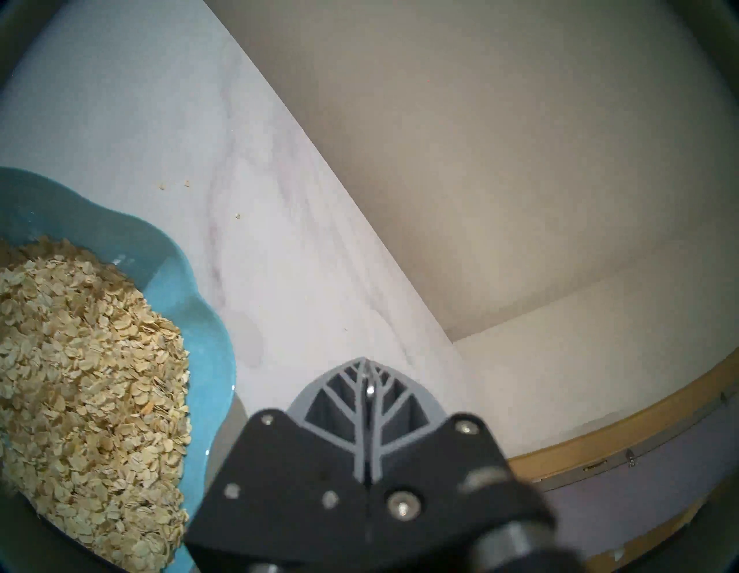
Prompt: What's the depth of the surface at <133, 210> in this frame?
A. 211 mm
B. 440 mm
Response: A.

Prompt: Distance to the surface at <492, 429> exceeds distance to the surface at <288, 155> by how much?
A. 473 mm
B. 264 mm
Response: A.

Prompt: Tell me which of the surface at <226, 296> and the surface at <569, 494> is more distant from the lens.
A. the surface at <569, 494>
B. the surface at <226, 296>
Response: A.

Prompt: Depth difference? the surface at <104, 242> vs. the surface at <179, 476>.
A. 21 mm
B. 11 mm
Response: A.

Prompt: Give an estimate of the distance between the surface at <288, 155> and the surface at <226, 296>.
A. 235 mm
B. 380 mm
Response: B.

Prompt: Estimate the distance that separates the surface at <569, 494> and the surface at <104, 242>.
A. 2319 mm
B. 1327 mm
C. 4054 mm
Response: A.

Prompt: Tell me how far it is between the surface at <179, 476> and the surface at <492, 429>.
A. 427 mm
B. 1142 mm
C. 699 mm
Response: B.

